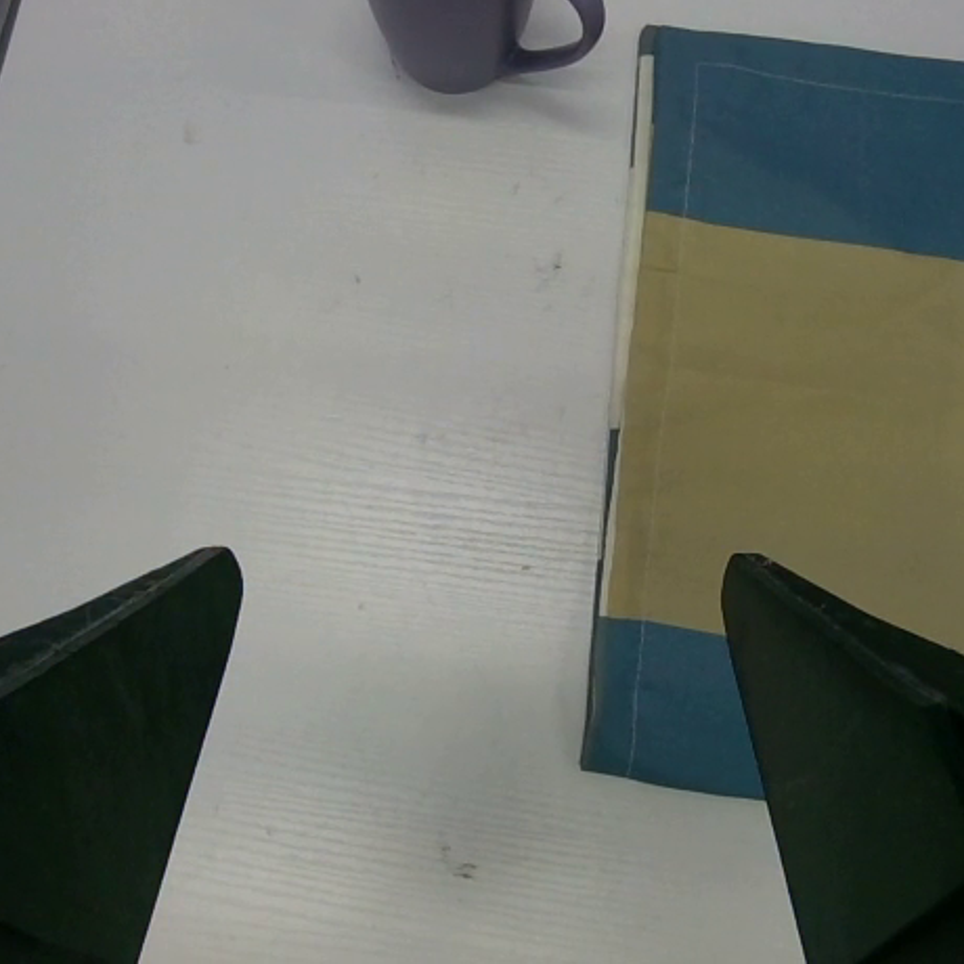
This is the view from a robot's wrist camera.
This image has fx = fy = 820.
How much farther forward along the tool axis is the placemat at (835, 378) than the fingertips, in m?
0.196 meters
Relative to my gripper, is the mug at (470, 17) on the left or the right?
left
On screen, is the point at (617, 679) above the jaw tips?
no
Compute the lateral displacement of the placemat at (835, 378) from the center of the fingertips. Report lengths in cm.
15.6 centimeters to the right
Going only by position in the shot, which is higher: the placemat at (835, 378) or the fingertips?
the placemat at (835, 378)
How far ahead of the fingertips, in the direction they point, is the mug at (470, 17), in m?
0.281 meters
